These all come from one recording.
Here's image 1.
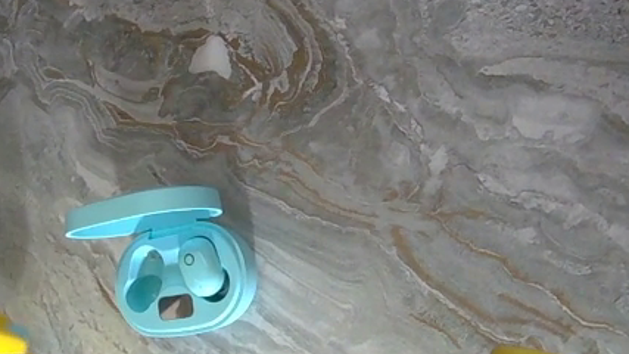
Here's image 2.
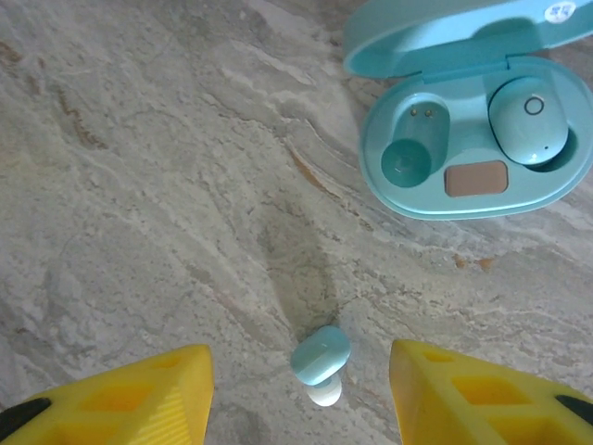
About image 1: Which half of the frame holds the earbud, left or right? left
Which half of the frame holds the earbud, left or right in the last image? right
